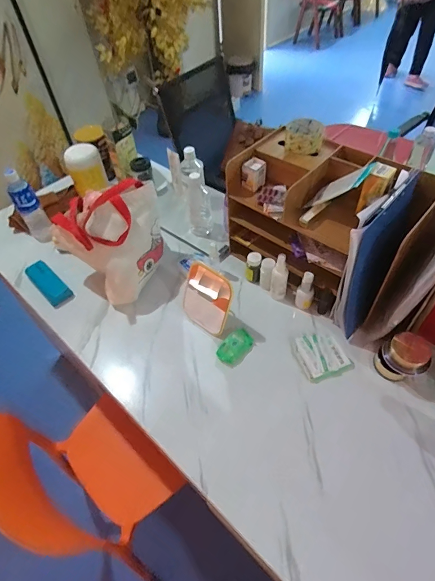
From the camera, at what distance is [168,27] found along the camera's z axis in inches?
93.81

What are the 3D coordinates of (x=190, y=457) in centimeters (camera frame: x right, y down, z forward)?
(-5.0, 31.3, 66.5)

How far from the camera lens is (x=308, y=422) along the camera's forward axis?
0.674 metres

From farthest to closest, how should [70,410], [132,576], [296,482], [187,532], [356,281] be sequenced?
[70,410] > [187,532] > [132,576] > [356,281] > [296,482]

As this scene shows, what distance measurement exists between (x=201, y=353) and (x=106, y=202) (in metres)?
0.404

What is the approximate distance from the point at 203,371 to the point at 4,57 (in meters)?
2.263

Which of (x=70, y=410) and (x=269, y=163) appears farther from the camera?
(x=70, y=410)

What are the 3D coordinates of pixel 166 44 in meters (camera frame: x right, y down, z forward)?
(-0.335, -1.611, 2.320)

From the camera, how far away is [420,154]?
1052mm

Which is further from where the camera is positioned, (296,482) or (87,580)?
(87,580)

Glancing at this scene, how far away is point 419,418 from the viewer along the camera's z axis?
679 millimetres

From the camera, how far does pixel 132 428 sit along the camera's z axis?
1011 millimetres

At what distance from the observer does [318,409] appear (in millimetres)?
685

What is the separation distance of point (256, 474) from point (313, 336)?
314 mm

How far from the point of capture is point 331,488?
1.989 feet

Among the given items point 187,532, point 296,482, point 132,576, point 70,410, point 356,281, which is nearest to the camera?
point 296,482

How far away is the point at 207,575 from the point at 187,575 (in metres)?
0.064

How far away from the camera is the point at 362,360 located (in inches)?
29.85

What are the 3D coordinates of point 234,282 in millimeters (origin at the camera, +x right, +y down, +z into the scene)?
(43, -20, 913)

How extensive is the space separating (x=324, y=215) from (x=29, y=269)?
77.0 centimetres

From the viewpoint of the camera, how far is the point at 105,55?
240.2 centimetres

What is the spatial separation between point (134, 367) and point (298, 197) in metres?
0.512

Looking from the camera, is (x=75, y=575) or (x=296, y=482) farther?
(x=75, y=575)
